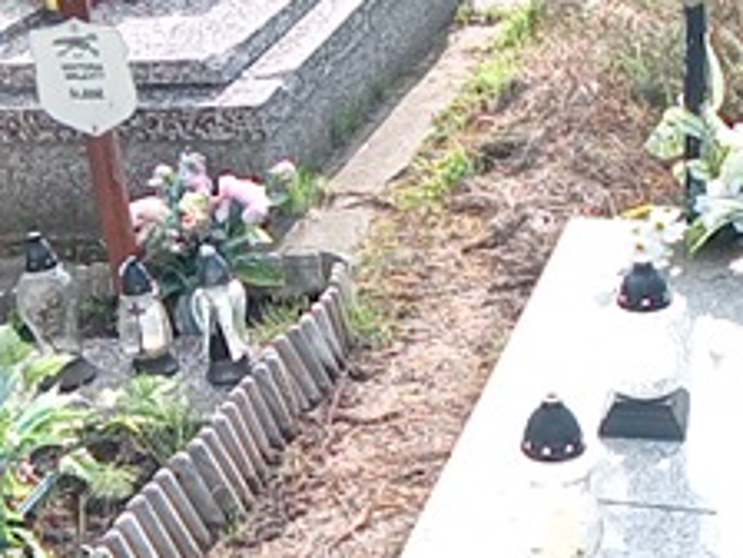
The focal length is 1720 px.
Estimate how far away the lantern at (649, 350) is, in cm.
295.3
